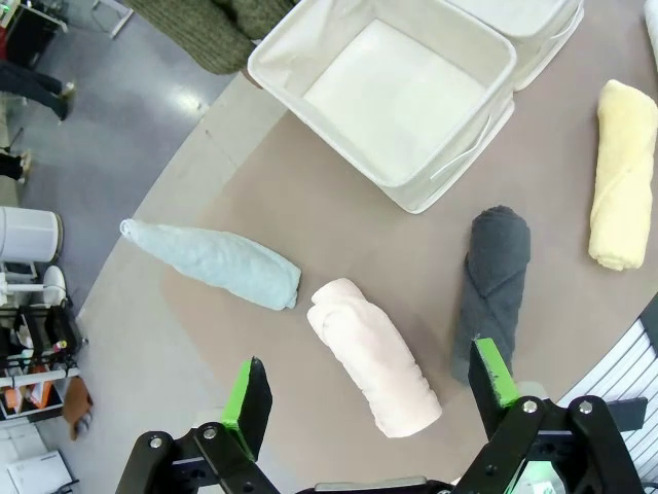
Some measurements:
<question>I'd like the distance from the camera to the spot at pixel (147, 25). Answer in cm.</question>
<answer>213.7 cm</answer>
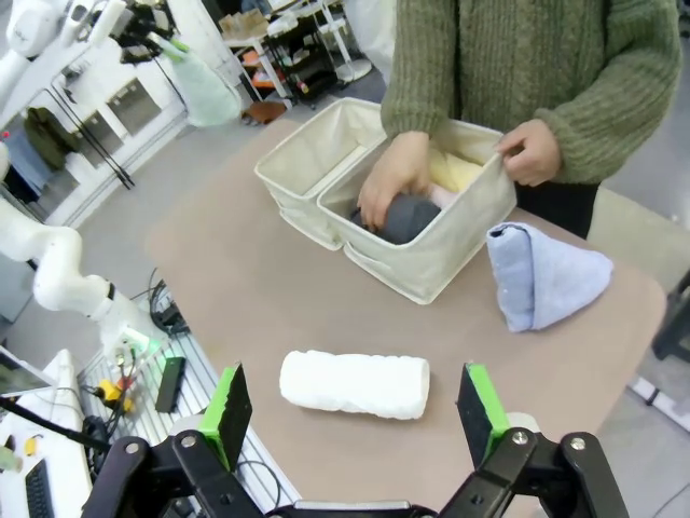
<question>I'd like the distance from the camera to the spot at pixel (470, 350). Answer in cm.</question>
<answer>54.5 cm</answer>
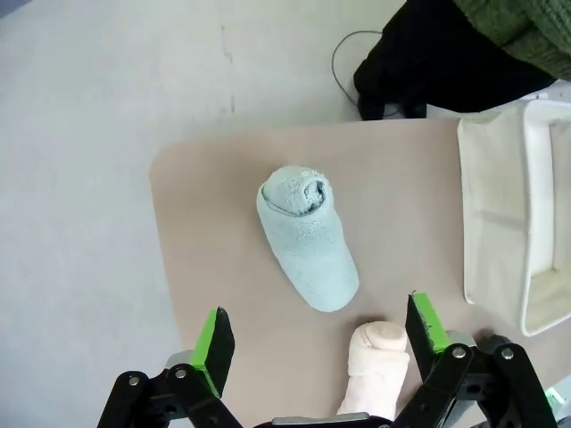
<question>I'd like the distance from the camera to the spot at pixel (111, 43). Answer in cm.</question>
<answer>113.3 cm</answer>
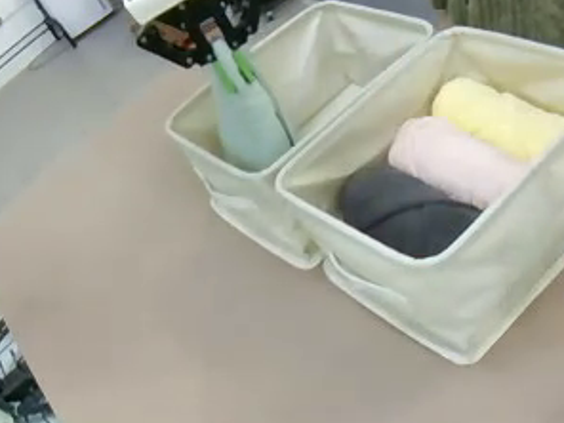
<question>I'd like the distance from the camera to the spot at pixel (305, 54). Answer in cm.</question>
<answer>90.2 cm</answer>
